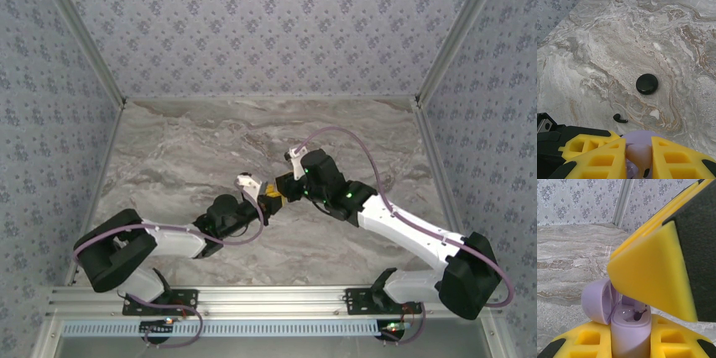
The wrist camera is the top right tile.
(1) Distance, please: fingertips to the black round charging case at (647, 84).
Solution: 22.3 centimetres
(2) Depth reading at the pale lilac earbud at (638, 153)?
Solution: 8.3 centimetres
